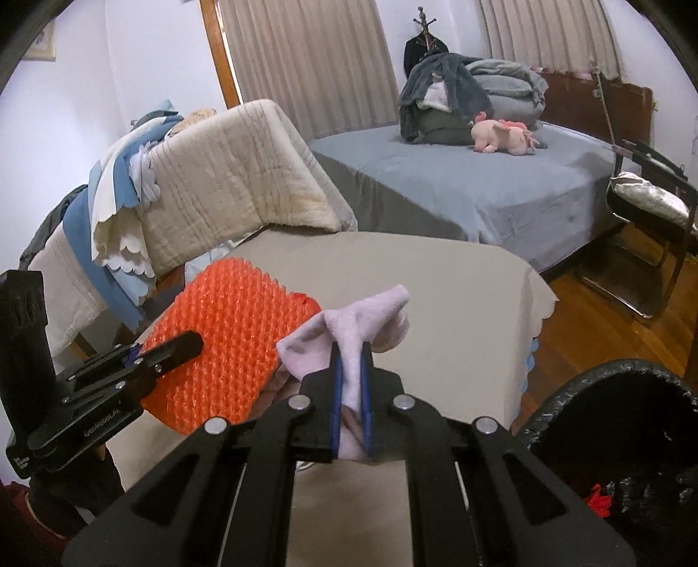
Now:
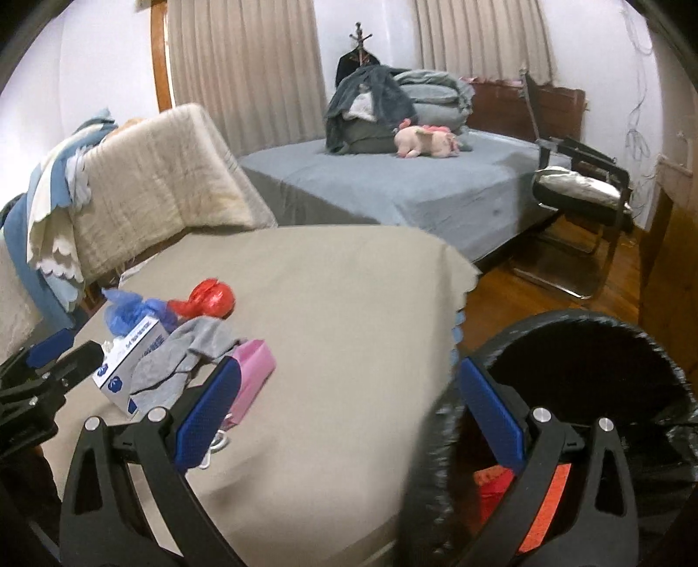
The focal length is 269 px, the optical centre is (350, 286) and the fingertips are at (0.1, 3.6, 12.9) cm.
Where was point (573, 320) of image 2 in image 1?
[635, 372]
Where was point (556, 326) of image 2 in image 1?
[619, 377]
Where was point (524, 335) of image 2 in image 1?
[590, 385]
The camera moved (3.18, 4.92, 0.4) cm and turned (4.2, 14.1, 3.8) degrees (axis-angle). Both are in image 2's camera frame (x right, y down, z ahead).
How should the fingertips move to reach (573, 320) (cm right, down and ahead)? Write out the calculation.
In image 1: (635, 372)
Lens distortion: too large to triangulate
Estimated depth ≈ 20.5 cm
Right of the camera ≈ 23.2 cm
Down from the camera ≈ 3.6 cm
From the fingertips = (right, down, depth) - fingertips = (23.2, 3.6, 20.5) - (0.1, 3.6, 12.9) = (23.1, 0.0, 7.6) cm
Between the fingers? no
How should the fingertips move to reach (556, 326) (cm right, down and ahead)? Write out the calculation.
In image 1: (619, 377)
Lens distortion: too large to triangulate
Estimated depth ≈ 20.9 cm
Right of the camera ≈ 20.7 cm
Down from the camera ≈ 4.1 cm
From the fingertips = (right, down, depth) - fingertips = (20.7, 4.1, 20.9) - (0.1, 3.6, 12.9) = (20.6, 0.5, 8.0) cm
Between the fingers? no
